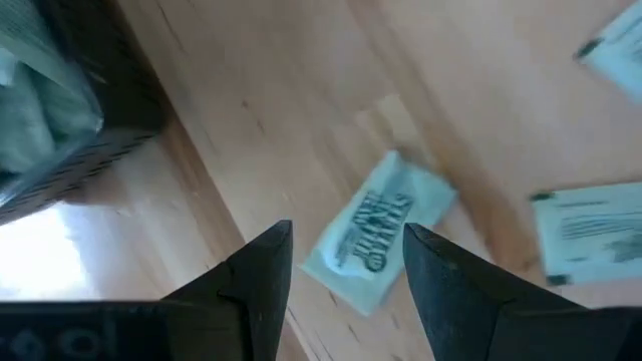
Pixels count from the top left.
### The single sachet at (378,244) is how far from the camera in cm?
13.1

### Distance of point (28,300) from the lens in cm?
18.4

### From where this photo was taken, how far away is point (59,65) in cm?
10.5

### Q: distance between the single sachet at (378,244) and point (568,51) in cm?
9.7

### what depth is point (76,88) at
Report lengths in cm.
10.6

### What is the distance between the camera and point (122,259) in cm?
16.2

### What's the range from the camera to point (319,90) in cm?
13.4

